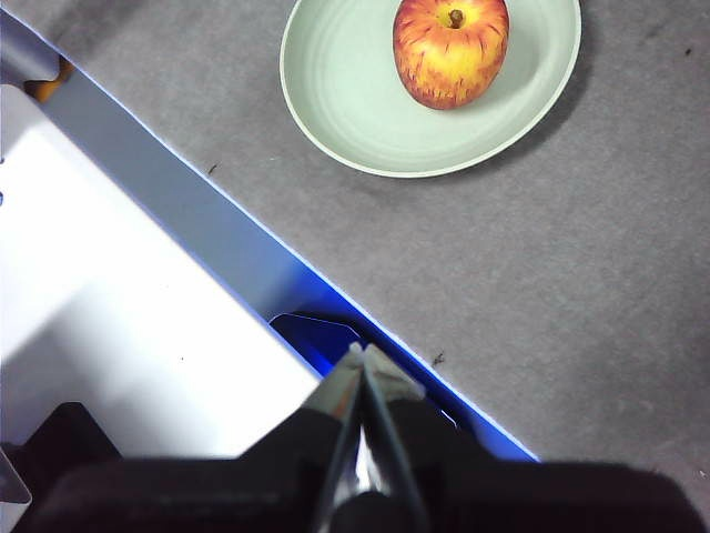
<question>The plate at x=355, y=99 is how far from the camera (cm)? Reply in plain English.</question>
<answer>From where the picture was taken, the plate at x=355, y=99 is about 36.9 centimeters away.</answer>
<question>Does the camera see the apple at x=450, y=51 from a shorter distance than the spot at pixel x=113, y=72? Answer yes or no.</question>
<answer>yes</answer>
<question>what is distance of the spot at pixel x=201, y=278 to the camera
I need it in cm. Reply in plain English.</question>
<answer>The camera is separated from the spot at pixel x=201, y=278 by 36.2 centimeters.</answer>
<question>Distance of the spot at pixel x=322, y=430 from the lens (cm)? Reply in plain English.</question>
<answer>In camera coordinates, the spot at pixel x=322, y=430 has a depth of 8.8 centimeters.</answer>
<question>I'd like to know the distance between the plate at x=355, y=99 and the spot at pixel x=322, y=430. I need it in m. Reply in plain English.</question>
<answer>Measured point to point, the plate at x=355, y=99 and the spot at pixel x=322, y=430 are 0.318 meters apart.</answer>
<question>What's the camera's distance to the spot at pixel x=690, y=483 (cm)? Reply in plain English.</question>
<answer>From the viewpoint of this photo, the spot at pixel x=690, y=483 is 26.1 centimeters away.</answer>
